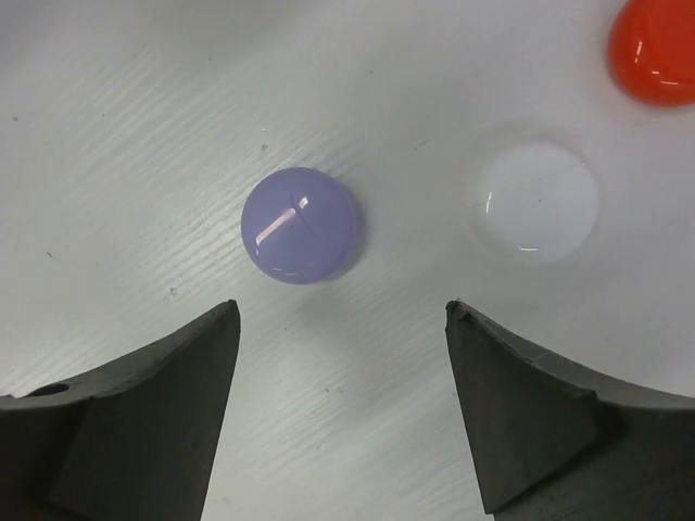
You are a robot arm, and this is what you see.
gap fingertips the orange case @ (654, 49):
14.7cm
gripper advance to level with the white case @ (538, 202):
3.6cm
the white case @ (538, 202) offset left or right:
right 7.4cm
